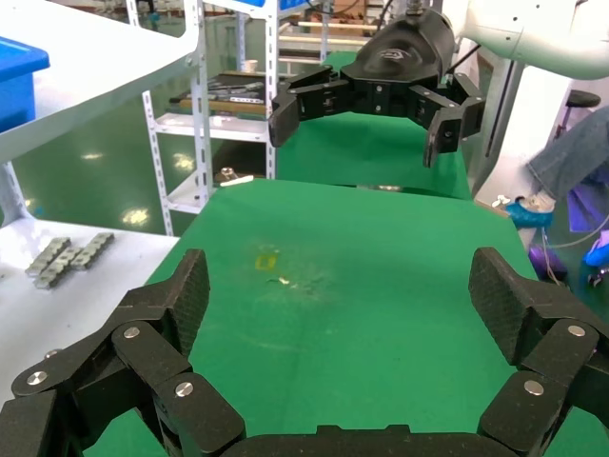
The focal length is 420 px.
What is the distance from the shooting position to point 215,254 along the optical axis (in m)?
0.654

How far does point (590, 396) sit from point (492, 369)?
0.444 metres

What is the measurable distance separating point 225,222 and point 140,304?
61.8 centimetres

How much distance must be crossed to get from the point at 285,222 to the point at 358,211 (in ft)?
0.470

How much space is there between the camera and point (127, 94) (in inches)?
22.20

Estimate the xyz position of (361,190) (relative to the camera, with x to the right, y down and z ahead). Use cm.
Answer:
(11.7, -7.8, 85.8)

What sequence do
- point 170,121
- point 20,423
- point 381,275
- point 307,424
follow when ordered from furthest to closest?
point 170,121, point 381,275, point 307,424, point 20,423

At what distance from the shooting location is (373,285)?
0.614 metres

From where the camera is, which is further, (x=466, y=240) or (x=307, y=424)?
(x=466, y=240)

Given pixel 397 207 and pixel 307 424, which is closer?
pixel 307 424

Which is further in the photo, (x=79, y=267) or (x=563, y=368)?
(x=79, y=267)

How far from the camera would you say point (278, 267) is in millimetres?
639

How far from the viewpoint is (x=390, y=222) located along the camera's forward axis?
2.500 feet

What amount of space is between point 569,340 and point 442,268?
0.582m

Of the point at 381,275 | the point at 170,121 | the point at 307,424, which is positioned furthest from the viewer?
the point at 170,121

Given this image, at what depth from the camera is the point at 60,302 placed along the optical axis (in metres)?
0.682

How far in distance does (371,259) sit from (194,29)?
1.525 ft

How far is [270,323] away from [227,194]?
13.74 inches

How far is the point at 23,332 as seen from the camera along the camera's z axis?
62.3 cm

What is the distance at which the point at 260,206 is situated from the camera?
0.783 m

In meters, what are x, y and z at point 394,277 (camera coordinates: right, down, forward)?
(0.137, 0.075, 0.631)

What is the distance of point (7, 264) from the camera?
74.7 centimetres

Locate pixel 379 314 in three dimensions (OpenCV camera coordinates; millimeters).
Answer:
(102, 118, 564)
